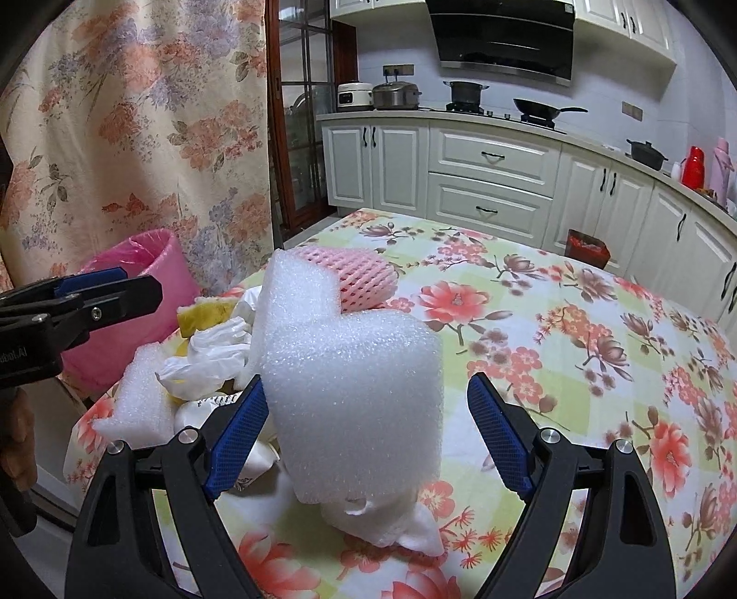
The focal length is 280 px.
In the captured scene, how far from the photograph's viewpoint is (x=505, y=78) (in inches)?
50.68

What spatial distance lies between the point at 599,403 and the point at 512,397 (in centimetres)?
8.9

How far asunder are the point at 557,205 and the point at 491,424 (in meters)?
1.59

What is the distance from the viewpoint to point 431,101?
1.65m

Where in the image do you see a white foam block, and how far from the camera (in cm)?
(354, 396), 8.6 cm

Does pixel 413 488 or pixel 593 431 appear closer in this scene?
pixel 413 488

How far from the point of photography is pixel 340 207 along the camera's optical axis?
203.5 cm

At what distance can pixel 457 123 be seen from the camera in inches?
49.50

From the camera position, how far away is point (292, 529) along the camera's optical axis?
129 mm

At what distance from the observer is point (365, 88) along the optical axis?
1.51m

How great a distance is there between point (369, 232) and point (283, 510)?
385 mm

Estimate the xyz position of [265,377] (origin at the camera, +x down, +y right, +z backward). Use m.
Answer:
(0.023, -0.034, -0.086)

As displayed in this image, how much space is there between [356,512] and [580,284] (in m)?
0.38

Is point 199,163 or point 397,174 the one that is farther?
point 397,174

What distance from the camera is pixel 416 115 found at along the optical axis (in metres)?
1.33

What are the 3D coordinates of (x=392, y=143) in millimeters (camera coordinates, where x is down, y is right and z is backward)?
(-963, 131, -1510)

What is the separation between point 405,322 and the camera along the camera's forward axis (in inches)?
3.86

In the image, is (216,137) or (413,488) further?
(216,137)
